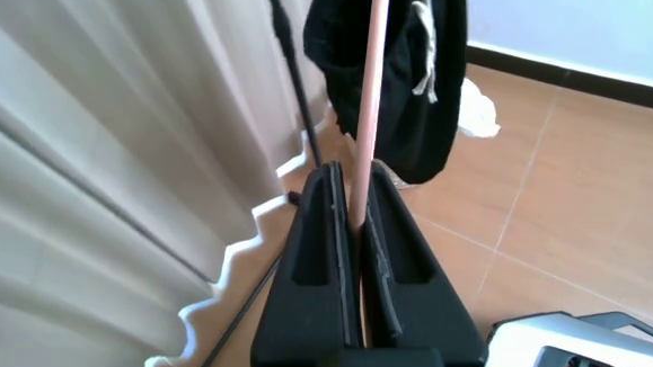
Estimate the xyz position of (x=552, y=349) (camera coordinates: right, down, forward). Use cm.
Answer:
(51.4, 38.0, 83.5)

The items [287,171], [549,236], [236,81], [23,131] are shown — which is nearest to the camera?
[23,131]

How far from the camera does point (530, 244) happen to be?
1.21 metres

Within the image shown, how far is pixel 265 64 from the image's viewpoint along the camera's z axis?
1095 millimetres

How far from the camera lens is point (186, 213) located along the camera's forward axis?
106.6 centimetres

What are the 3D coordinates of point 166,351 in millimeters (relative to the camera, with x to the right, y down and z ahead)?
(-494, 521, 1107)

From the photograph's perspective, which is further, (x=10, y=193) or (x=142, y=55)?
(x=142, y=55)

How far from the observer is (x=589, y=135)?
1404 millimetres

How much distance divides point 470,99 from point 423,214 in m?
0.42

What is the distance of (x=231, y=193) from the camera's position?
120.0 cm

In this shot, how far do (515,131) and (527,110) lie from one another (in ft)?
0.40

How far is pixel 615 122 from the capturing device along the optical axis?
1.42 meters

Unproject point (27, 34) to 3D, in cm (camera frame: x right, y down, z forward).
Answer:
(-47.2, -23.6, 56.9)

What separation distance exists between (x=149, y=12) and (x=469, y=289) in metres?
1.14

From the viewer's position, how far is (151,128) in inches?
32.17

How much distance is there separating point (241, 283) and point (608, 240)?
3.981ft

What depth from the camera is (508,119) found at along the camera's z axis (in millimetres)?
1499

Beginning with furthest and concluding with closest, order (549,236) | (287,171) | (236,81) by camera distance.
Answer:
(287,171), (549,236), (236,81)

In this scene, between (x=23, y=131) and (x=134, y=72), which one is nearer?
(x=23, y=131)

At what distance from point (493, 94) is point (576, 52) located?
0.32m

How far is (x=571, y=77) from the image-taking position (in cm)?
150.2

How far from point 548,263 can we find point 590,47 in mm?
846

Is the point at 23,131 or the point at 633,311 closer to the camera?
the point at 23,131
